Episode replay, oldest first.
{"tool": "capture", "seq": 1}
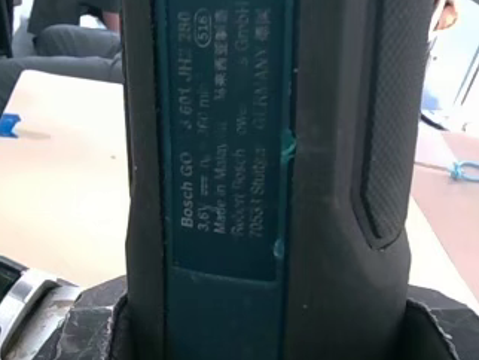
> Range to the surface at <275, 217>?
2.5in.
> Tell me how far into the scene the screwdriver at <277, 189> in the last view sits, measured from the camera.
2.5in.
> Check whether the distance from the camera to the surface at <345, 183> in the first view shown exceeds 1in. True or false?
True.
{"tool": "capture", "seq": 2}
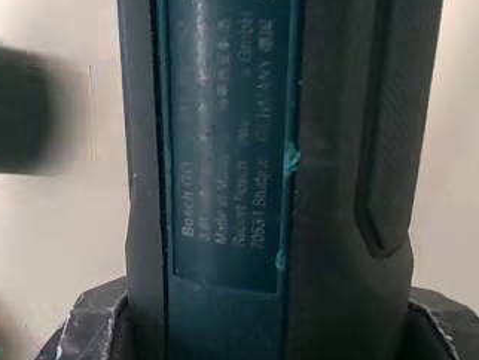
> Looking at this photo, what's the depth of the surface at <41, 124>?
8.0in.
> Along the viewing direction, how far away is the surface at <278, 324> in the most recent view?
2.5in.
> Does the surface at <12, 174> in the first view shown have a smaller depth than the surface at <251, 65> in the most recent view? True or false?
False.
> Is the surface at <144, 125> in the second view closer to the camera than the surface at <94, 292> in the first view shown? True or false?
True.
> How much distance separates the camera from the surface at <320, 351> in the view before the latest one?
2.7in.
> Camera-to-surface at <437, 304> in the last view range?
3.0in.
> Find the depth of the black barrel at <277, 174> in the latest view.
2.3in.
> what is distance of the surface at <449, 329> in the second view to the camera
2.8in.
